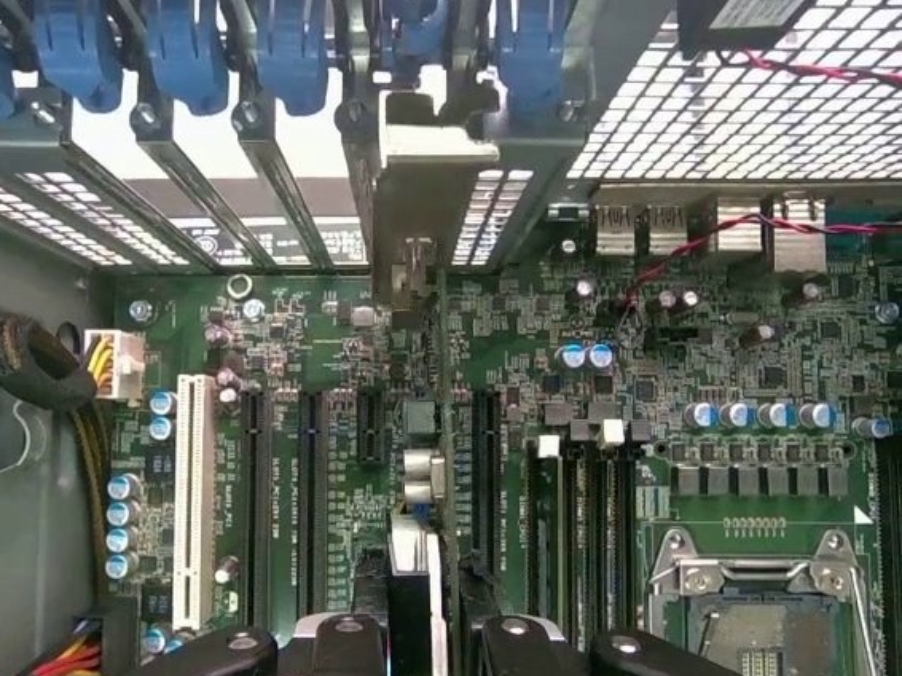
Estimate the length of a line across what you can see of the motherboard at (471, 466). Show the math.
Actual span: about 27.4 cm
Edge pixels: (115, 451), (878, 484)
Span in the image = sqrt((878 - 115)^2 + (484 - 451)^2) = 764 px
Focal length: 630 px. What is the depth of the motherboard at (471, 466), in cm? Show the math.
Depth = focal length * actual span / span in the image = 630 * 27.4 / 764 = 22.6 cm
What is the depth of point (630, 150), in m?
0.172
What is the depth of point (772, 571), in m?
0.217
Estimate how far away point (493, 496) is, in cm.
22.2
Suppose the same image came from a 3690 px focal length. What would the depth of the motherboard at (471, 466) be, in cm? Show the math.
Depth = focal length * actual span / span in the image = 3690 * 27.4 / 764 = 132.3 cm
